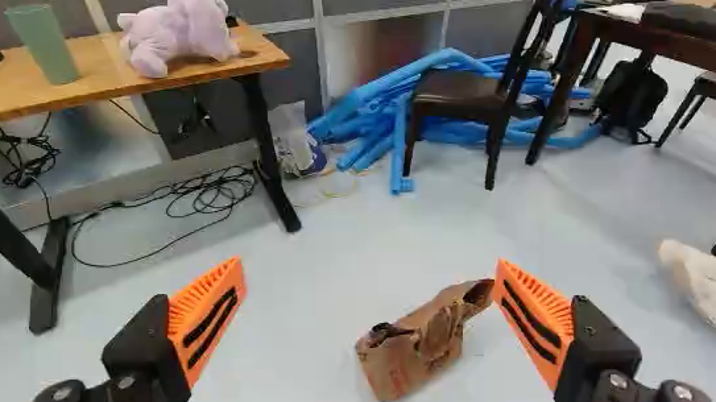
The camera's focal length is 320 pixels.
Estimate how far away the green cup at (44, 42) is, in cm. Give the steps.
Real size ≈ 7.8 cm
Edge pixels: (29, 50), (61, 34)
Apparent size = √((61 - 29)² + (50 - 34)²) = 36 px
Depth = focal length · real size / apparent size = 320 · 7.8 / 36 = 69.3 cm
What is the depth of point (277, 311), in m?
1.08
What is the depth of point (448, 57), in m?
1.66
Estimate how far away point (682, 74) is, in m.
2.86
